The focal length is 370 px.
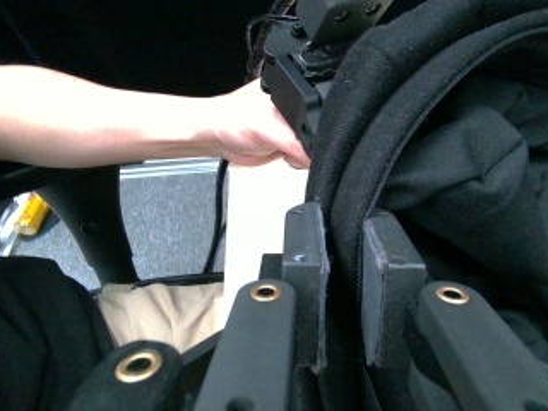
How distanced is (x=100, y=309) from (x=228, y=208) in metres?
0.182

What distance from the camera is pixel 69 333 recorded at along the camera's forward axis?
1.161ft

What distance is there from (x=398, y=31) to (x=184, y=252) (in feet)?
3.639

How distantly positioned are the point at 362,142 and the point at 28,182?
0.393 m

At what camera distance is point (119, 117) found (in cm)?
29.3

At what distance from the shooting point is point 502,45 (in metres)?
0.101

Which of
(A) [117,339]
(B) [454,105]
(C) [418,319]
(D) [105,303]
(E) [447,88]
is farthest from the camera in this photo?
(D) [105,303]

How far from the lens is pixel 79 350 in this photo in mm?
344

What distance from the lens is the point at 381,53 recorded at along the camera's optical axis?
0.313 feet

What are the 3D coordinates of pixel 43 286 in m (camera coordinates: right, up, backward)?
(-0.227, -0.081, -0.383)

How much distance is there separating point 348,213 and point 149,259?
44.85 inches

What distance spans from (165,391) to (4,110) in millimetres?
340

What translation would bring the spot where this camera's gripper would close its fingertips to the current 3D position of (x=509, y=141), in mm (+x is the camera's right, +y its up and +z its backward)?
(58, 27, -1)

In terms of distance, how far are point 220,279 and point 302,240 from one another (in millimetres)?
414

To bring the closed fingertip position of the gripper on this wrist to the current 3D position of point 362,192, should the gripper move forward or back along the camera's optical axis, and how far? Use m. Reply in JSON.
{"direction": "back", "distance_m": 0.019}

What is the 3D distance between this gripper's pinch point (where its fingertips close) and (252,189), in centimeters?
28.9

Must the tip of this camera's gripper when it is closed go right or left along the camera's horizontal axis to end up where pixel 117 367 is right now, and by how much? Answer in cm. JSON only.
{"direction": "left", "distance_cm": 4.0}

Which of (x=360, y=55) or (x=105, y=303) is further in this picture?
(x=105, y=303)

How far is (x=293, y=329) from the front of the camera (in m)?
0.062

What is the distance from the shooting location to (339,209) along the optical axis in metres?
0.100

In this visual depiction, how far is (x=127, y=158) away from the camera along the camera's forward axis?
0.313 meters

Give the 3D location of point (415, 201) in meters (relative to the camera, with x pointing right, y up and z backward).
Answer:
(0.044, 0.001, -0.113)

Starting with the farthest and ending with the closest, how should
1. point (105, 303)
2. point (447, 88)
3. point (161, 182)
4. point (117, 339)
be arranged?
point (161, 182), point (105, 303), point (117, 339), point (447, 88)

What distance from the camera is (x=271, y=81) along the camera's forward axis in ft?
0.690

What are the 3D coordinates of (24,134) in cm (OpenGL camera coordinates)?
(-20.2, 5.8, -31.5)

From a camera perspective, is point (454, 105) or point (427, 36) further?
point (454, 105)

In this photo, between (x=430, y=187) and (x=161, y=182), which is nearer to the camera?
(x=430, y=187)
